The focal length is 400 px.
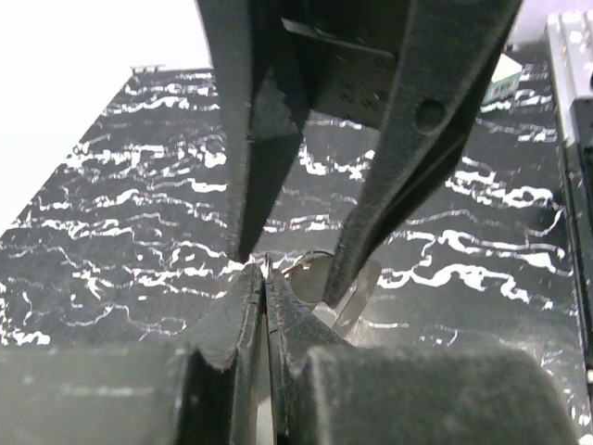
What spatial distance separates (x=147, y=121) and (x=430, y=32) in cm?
64.5

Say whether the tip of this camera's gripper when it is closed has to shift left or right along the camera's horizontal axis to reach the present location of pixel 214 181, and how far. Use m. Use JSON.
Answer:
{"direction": "left", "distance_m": 0.099}

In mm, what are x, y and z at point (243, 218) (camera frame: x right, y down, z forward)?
(-20, -2, 150)

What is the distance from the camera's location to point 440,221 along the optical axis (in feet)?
1.40

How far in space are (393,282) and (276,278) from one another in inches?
11.32

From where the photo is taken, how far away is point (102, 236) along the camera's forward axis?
1.678ft

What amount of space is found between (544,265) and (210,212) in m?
0.36

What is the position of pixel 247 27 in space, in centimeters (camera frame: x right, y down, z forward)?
(-1.4, -5.6, 11.5)

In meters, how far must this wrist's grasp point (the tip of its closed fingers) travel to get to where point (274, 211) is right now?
0.33

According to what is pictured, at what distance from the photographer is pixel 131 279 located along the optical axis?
0.46 meters

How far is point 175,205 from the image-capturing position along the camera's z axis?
0.52 metres

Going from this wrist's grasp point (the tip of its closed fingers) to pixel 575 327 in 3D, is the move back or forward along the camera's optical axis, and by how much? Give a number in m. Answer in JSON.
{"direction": "forward", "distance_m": 0.188}

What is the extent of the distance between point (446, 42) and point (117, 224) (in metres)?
0.51

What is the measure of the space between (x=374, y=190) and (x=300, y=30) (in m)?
0.06

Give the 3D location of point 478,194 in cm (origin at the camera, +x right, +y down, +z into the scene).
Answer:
(19.3, -3.0, 43.8)

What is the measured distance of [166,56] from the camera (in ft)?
2.62

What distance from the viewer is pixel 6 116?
0.57 metres

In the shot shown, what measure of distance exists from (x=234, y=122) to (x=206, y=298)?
0.32 m

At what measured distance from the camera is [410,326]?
0.36 m

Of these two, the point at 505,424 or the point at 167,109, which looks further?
the point at 167,109

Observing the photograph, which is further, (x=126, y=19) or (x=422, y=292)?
(x=126, y=19)

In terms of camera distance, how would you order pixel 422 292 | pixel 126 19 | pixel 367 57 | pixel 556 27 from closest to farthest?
pixel 367 57 → pixel 422 292 → pixel 556 27 → pixel 126 19

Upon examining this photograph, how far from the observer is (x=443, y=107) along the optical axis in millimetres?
106

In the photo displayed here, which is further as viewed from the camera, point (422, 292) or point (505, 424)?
point (422, 292)

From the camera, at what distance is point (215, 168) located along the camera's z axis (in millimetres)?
552

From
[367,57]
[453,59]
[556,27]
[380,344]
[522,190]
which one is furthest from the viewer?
[556,27]

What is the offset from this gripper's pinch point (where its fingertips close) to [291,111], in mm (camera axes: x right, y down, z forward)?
(10, -63, 10)
